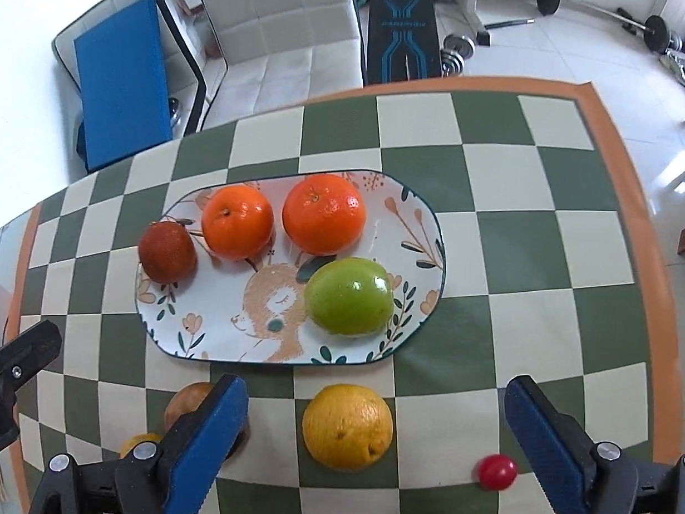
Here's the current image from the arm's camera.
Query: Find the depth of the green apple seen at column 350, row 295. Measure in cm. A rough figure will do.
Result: 22 cm from the camera.
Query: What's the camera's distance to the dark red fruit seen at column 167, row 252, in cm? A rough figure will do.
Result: 25 cm, roughly.
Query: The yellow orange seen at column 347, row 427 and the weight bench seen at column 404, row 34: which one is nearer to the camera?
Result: That would be the yellow orange.
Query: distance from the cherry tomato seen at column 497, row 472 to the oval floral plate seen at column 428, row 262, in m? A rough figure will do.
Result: That's roughly 0.17 m.
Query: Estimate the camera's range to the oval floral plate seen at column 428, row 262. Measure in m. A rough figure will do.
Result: Roughly 0.26 m from the viewpoint.
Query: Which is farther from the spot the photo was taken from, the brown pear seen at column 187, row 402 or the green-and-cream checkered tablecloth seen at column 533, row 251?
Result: The green-and-cream checkered tablecloth, by depth.
